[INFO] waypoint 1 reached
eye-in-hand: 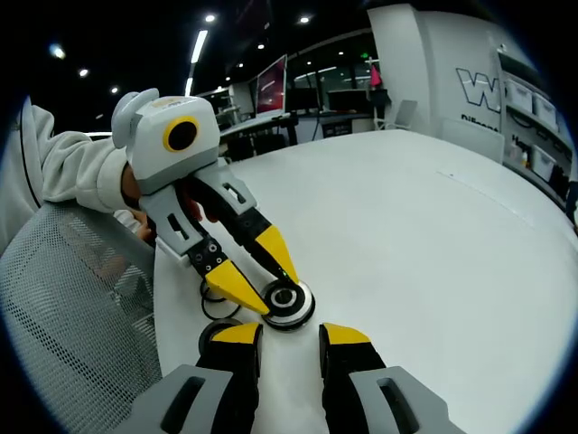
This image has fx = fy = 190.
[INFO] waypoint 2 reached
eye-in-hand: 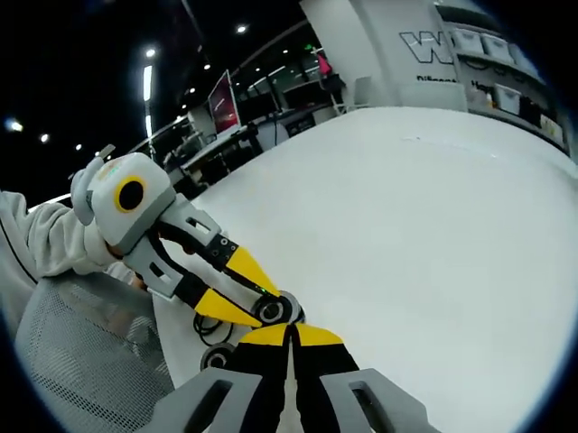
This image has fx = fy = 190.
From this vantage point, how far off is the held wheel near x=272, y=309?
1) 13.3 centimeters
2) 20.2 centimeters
1)
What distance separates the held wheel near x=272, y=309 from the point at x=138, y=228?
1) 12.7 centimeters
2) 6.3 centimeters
1)
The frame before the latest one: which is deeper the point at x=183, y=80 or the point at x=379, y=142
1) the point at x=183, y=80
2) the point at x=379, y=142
1)
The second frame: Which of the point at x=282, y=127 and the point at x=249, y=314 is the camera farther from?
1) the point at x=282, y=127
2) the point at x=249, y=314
1)
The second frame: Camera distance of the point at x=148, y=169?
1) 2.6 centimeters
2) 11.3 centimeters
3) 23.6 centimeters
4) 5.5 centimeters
2)
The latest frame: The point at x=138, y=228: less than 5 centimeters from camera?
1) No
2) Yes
1)
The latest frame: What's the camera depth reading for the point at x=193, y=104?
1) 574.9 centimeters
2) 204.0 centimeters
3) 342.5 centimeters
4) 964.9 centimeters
3)
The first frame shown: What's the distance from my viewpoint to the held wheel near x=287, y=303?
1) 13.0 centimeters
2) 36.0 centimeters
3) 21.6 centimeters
1)
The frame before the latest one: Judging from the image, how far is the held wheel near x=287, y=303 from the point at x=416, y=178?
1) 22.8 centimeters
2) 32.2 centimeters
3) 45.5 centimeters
2)
